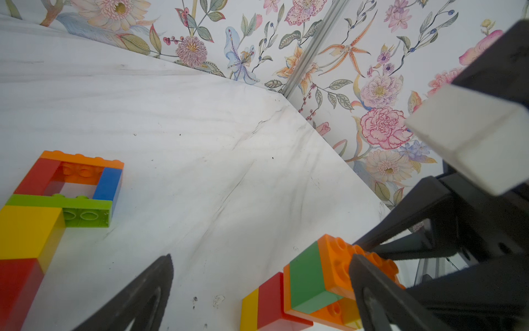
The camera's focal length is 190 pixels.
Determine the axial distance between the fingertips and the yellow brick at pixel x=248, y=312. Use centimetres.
3.7 cm

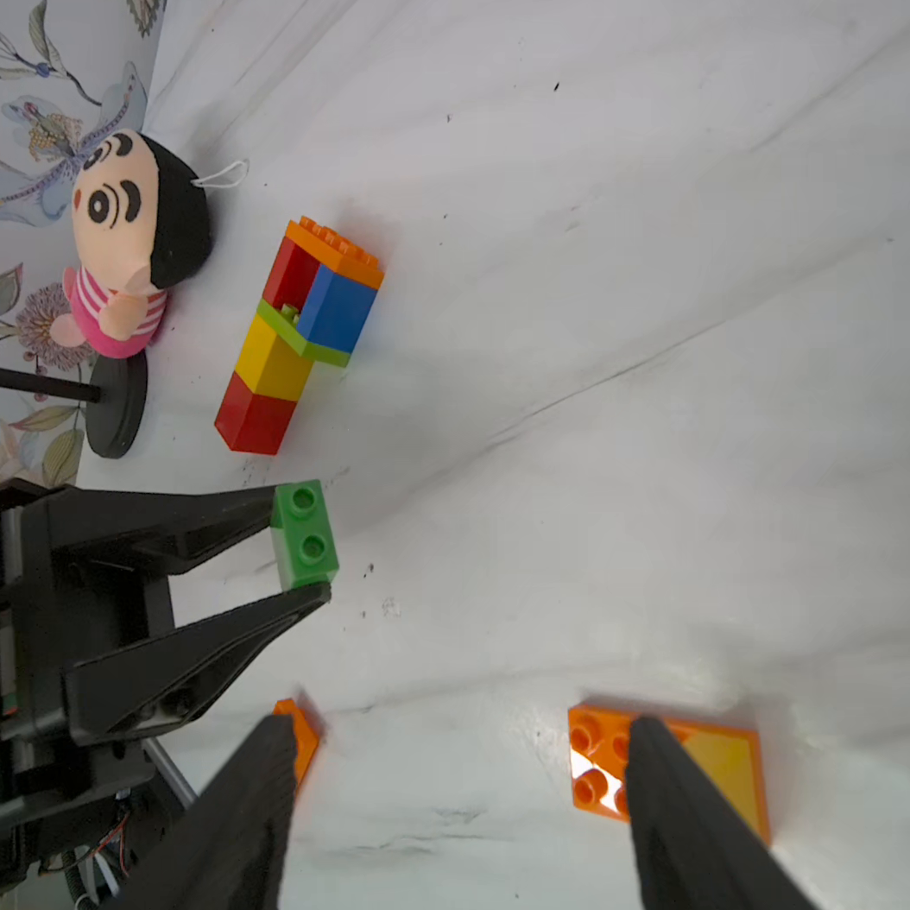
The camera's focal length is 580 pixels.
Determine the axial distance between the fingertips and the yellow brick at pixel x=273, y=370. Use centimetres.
26.4 cm

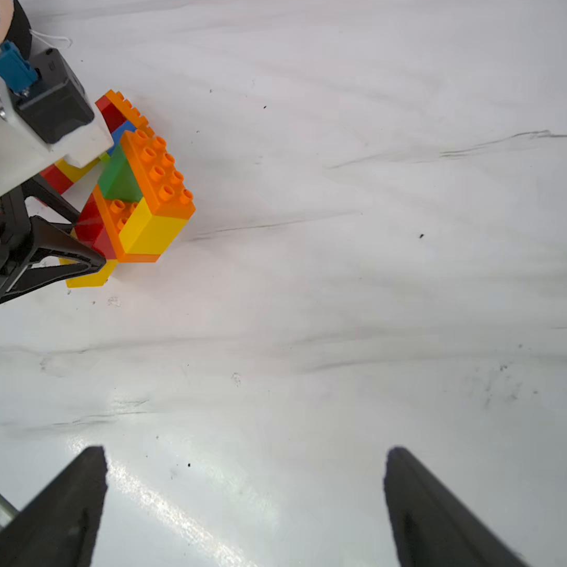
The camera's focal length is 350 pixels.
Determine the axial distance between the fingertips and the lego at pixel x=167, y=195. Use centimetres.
15.7 cm

